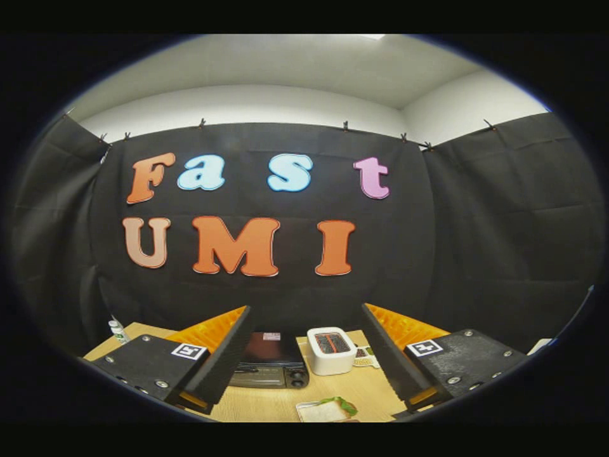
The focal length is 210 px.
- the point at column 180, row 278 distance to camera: 30.7 inches
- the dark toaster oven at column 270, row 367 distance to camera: 16.1 inches
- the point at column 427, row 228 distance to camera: 39.6 inches
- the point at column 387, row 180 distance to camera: 39.3 inches
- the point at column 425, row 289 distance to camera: 38.0 inches
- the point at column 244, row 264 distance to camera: 32.8 inches
